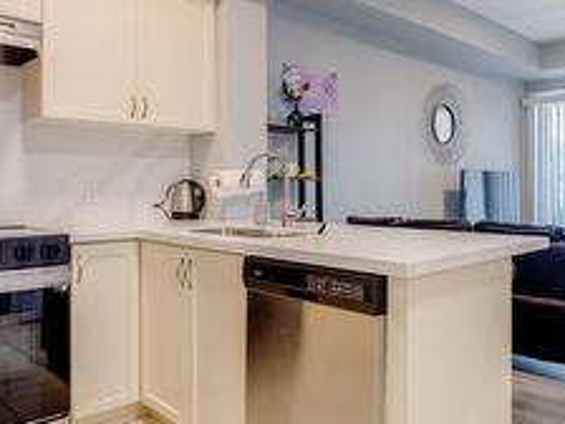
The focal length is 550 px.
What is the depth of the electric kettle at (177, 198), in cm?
306.8
